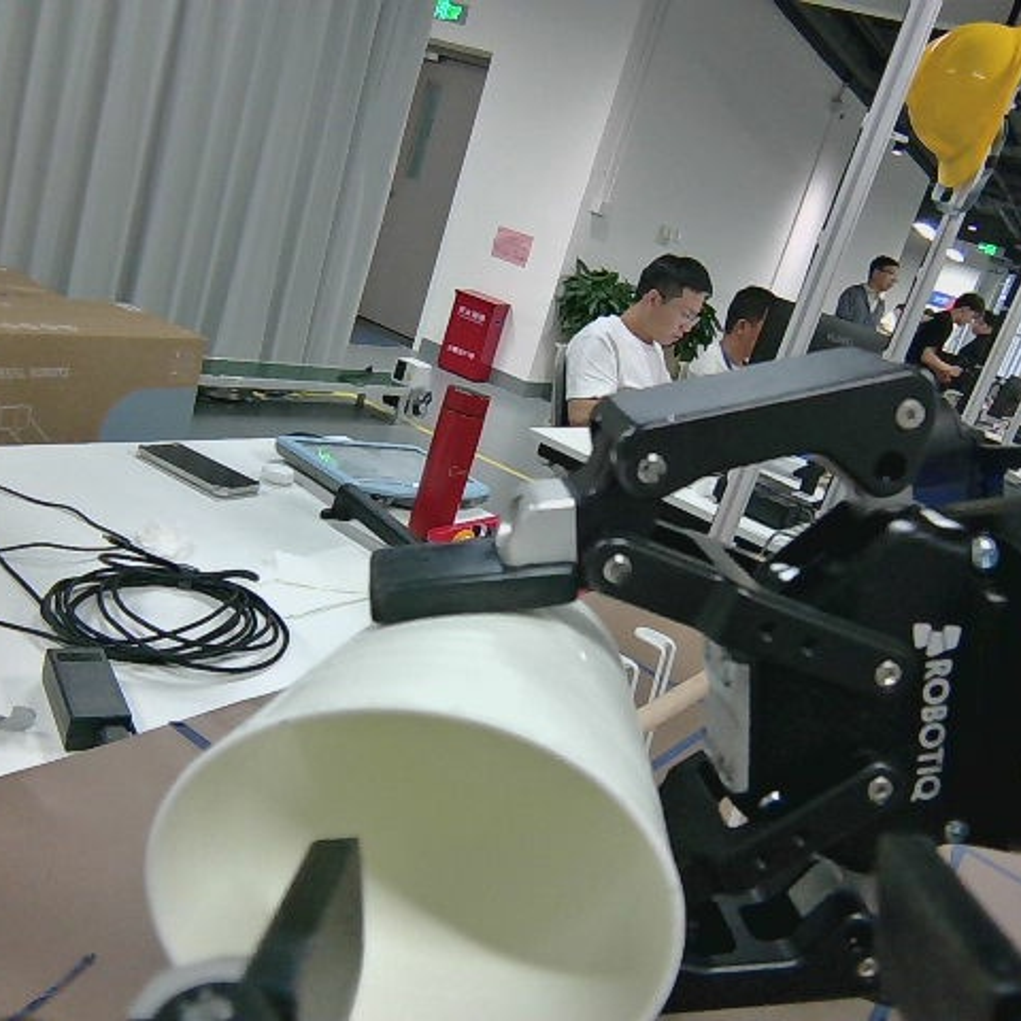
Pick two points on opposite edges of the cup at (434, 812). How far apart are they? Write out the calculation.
True size: about 7.7 cm
Endpoints: (158, 812), (660, 812)
Size in pixels = 660 - 158 = 502 px
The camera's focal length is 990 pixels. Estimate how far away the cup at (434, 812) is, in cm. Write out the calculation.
Depth = focal length * true size / size in pixels = 990 * 7.7 / 502 = 15.2 cm
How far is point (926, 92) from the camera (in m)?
1.720
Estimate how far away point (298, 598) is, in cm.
110.3
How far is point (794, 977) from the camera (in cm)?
21.5
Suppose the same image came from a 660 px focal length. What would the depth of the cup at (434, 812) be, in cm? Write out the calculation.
Depth = focal length * true size / size in pixels = 660 * 7.7 / 502 = 10.1 cm
